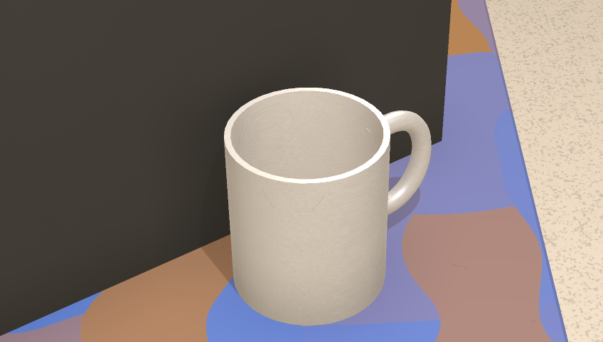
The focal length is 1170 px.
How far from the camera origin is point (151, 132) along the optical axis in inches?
21.55

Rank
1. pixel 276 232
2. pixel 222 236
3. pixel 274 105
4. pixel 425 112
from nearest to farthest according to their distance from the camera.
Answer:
pixel 276 232 → pixel 274 105 → pixel 222 236 → pixel 425 112

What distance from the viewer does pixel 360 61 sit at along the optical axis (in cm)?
60.5

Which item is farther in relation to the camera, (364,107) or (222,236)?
(222,236)

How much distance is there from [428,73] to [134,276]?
194mm

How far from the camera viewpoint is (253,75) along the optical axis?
567 millimetres

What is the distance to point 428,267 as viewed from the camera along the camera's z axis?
1.935ft

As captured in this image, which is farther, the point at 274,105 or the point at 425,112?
the point at 425,112

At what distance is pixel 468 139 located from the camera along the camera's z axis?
2.224ft

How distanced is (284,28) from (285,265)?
0.115 metres

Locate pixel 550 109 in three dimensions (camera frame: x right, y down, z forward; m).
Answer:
(0.415, -0.102, 1.945)

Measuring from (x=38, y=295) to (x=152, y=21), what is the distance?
5.70 inches

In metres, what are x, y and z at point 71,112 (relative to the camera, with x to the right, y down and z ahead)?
(-0.101, -0.026, 0.515)

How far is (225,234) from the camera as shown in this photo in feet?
2.004

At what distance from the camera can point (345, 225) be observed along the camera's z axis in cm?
52.6

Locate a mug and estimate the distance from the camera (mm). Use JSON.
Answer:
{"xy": [320, 222], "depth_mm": 520}

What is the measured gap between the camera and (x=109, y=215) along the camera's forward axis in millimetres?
558

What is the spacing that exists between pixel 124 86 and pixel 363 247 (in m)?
0.131
